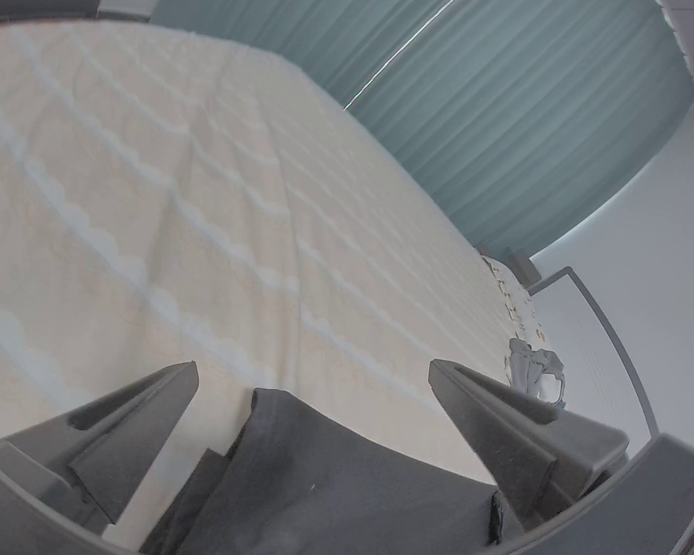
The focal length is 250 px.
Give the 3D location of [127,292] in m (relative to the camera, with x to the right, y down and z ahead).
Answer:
(-0.126, 0.013, 0.115)

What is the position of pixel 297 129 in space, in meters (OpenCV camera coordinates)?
(-0.093, -0.294, 0.443)

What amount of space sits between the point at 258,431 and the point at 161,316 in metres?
0.092

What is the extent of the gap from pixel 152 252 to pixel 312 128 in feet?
1.653

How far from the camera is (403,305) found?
371 millimetres

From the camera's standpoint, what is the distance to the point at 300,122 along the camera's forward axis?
47.8cm

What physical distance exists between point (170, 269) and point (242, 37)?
5.868ft

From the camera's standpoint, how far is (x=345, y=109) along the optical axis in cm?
129.0

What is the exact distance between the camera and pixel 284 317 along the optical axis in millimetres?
201

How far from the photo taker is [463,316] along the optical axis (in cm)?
57.0

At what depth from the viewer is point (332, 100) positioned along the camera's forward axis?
98.0cm

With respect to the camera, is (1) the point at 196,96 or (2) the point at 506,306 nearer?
(1) the point at 196,96

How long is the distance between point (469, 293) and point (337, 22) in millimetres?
1509

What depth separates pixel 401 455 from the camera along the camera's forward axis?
21.2 cm

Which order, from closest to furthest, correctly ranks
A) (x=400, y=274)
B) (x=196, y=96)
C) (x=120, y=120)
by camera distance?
(x=120, y=120) → (x=196, y=96) → (x=400, y=274)

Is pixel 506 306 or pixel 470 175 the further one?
pixel 470 175

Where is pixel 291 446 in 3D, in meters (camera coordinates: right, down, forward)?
(-0.032, 0.110, 0.147)

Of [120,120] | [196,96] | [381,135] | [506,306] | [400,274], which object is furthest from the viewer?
[381,135]

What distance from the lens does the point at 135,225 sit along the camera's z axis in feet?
0.437

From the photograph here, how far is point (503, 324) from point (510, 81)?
1279 millimetres

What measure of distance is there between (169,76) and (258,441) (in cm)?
44.9

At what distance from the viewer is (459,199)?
154.5 cm

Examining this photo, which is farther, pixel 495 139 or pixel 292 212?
pixel 495 139
